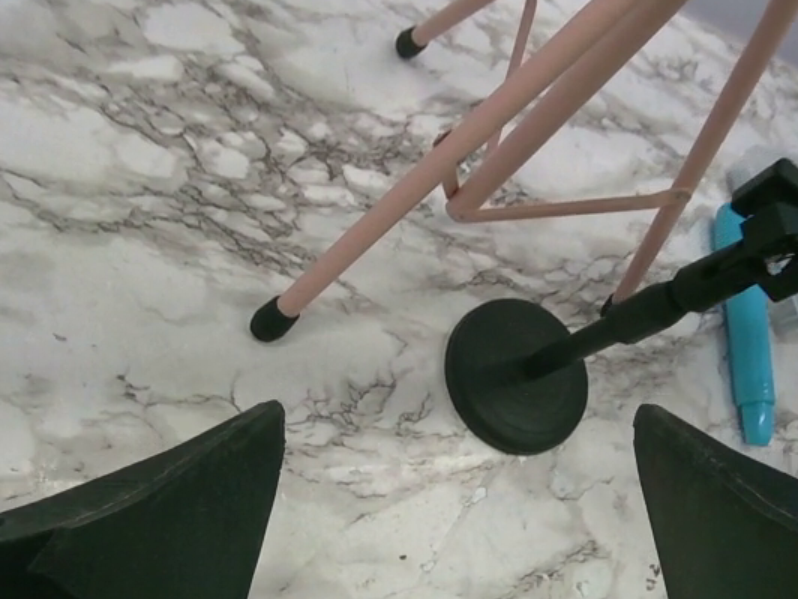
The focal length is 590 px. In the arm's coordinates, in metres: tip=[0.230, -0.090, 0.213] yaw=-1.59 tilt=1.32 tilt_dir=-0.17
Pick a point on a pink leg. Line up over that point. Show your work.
Pink leg: at (717, 120)
Spot straight below the gripper: (283, 508)
Gap right in the image ≈ 0.150 m
Gap up in the image ≈ 0.177 m
Image right, in the arm's axes = (cos(yaw), sin(yaw)) = (cos(-1.59), sin(-1.59)) = (-0.019, -1.000)
Image up, in the arm's axes = (-sin(yaw), cos(yaw)) = (1.000, -0.019)
Move = gap right * image right + gap up * image up = 0.150 * (-0.019, -1.000) + 0.177 * (1.000, -0.019) = (0.174, -0.153) m
New position = tip + move = (0.230, -0.090) + (0.174, -0.153) = (0.404, -0.243) m
Distance to move = sqrt(0.174^2 + (-0.153)^2) = 0.232 m
Lined up to begin with (within 0.02 m)? 0.232 >= 0.02, so no
